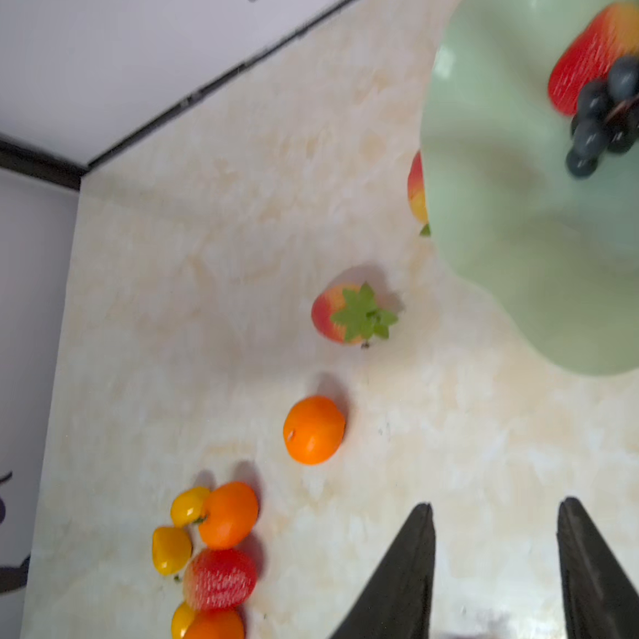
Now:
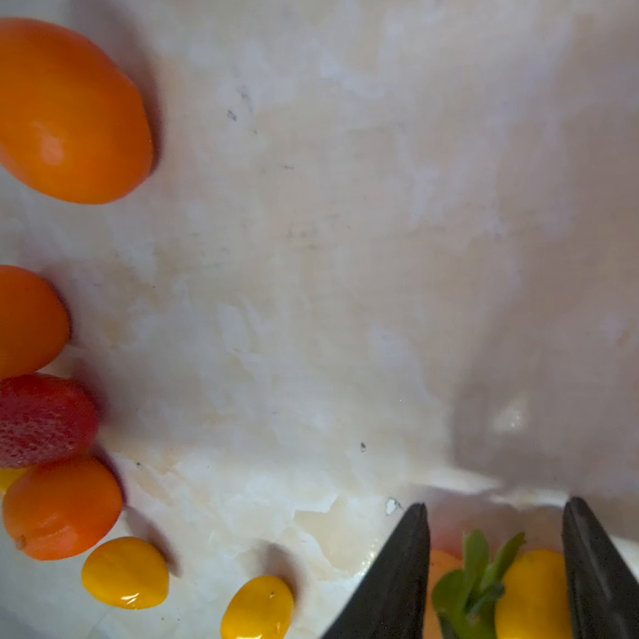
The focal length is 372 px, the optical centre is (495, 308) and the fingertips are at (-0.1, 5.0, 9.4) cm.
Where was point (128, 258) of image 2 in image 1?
[308, 485]
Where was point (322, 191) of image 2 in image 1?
[413, 470]
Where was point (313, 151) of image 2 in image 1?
[412, 453]
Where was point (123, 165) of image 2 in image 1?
[330, 448]
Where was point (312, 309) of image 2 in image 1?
[399, 523]
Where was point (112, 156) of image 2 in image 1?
[330, 448]
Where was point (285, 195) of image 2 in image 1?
[397, 468]
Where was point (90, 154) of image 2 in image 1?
[324, 449]
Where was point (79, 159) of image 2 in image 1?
[319, 450]
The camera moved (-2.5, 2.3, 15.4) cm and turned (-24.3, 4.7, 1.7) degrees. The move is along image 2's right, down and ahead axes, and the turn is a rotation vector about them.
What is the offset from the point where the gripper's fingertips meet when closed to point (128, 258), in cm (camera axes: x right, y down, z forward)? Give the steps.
In image 1: (308, 485)
Lens distortion: small
Corrected for the turn = (308, 485) rotated by (24.3, -4.7, -1.7) degrees = (293, 324)
Shift in x = 293 − 128 = 165 px
Pixels from centre = 293 − 495 = -202 px
Depth = (focal length × move right − pixels from centre × move ahead) / shift = (372 × (-2.5) − (-202) × 15.4) / 165 = (-930 − (-3110.8)) / 165 = 2180.8 / 165 = 13.2 cm
Right of the camera = (x − centre x) × depth / focal length = (128 − 495) × 13.2 / 372 = -13.0 cm
Down from the camera = (y − centre y) × depth / focal length = (258 − 308) × 13.2 / 372 = -1.8 cm
From the fingertips = (right, down, depth) − fingertips = (-13.0, -1.8, 13.2) − (-0.1, 5.0, 9.4) = (-12.9, -6.8, 3.8) cm
Would the fingertips close on that exact spot? no
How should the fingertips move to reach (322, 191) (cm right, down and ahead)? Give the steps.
In image 1: (413, 470)
Lens distortion: small, but non-square pixels can throw off triangulation
Estimated depth ≈ 10.1 cm
Right of the camera ≈ -4.7 cm
Down from the camera ≈ -3.0 cm
From the fingertips = (right, down, depth) − fingertips = (-4.7, -3.0, 10.1) − (-0.1, 5.0, 9.4) = (-4.6, -8.0, 0.7) cm
Would the fingertips close on that exact spot? no
